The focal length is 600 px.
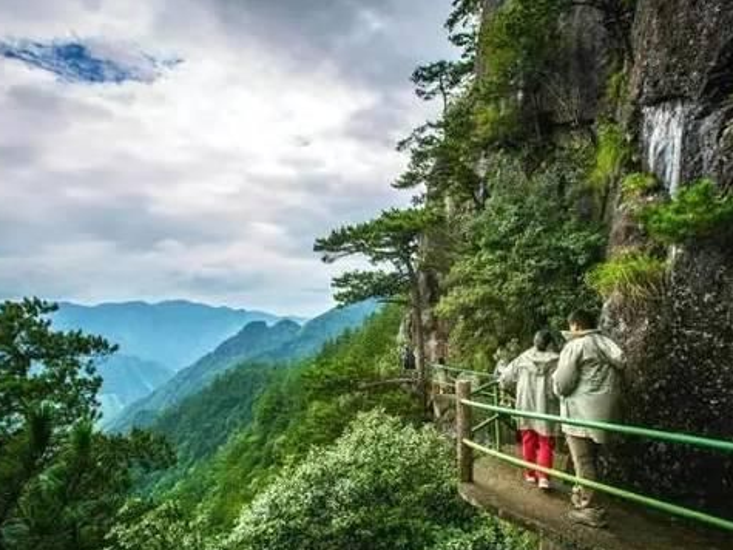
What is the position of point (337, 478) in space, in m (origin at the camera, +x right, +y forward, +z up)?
(-0.56, 11.51, -3.88)

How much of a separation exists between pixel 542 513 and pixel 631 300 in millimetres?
3688

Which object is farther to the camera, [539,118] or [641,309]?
[539,118]

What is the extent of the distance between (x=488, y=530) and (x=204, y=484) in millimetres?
71942

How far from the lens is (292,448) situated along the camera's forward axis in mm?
22847

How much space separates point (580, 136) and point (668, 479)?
966 centimetres

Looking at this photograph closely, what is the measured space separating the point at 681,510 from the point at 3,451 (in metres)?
6.16

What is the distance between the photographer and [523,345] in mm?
13186

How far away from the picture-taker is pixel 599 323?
8.94m

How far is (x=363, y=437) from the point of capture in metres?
13.6

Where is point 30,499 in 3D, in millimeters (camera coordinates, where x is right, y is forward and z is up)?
(-3488, 6130, -2329)

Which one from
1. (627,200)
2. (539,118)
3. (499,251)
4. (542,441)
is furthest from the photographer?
(539,118)

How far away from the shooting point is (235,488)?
186 ft

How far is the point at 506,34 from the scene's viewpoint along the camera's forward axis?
1420cm

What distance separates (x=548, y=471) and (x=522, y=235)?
8212 mm

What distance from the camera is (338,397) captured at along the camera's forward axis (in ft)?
61.2

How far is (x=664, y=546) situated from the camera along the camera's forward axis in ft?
16.1

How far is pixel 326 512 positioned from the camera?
434 inches

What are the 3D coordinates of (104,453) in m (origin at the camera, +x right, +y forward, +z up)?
(-3.90, 8.83, -2.65)

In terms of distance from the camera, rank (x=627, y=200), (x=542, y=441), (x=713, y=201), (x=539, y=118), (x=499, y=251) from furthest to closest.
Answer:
(x=539, y=118), (x=499, y=251), (x=627, y=200), (x=713, y=201), (x=542, y=441)

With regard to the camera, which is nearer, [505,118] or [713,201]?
[713,201]

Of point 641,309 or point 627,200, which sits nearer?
point 641,309

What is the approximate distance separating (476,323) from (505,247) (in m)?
2.36
